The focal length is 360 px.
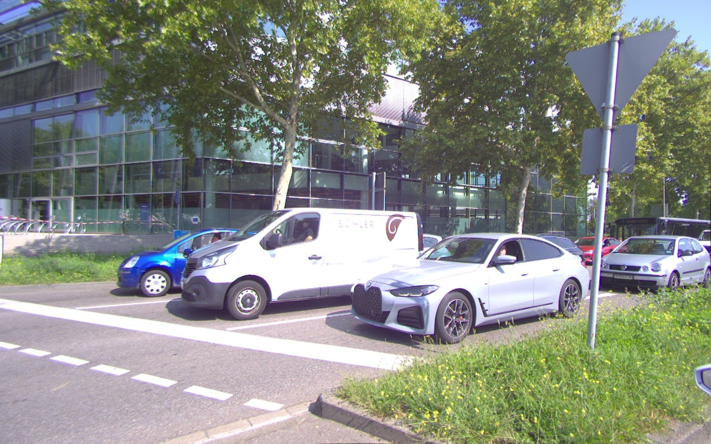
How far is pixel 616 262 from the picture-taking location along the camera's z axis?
937cm

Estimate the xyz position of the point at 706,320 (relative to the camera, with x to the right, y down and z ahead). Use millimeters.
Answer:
(4400, 1170, 4608)

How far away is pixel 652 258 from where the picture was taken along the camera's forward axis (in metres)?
9.05

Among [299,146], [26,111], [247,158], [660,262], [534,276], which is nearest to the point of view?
[534,276]

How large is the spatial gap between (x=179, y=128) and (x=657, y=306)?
1484 cm

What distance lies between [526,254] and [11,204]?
38.2 metres

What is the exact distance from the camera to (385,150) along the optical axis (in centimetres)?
3260

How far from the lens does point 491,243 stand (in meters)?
5.74

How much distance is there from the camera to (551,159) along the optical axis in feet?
79.8

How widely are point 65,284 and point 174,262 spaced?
3.28 metres

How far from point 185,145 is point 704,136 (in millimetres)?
31216

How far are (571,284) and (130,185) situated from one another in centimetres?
4861

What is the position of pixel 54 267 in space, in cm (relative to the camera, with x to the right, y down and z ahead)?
(-793, 108, 954)

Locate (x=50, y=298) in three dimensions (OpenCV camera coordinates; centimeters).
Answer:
(-635, 147, 753)

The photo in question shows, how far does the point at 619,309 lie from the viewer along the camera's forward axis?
5.49 meters

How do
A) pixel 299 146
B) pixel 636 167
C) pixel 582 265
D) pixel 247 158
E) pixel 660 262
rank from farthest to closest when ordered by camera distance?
pixel 636 167, pixel 247 158, pixel 299 146, pixel 660 262, pixel 582 265

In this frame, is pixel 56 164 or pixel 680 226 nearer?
pixel 56 164

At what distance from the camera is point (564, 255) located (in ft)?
21.5

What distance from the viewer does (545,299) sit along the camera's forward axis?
6.02 m

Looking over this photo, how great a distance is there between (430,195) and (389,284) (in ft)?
129

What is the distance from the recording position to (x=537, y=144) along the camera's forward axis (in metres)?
20.8

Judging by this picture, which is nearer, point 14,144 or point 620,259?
point 620,259

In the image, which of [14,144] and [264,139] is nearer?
[264,139]
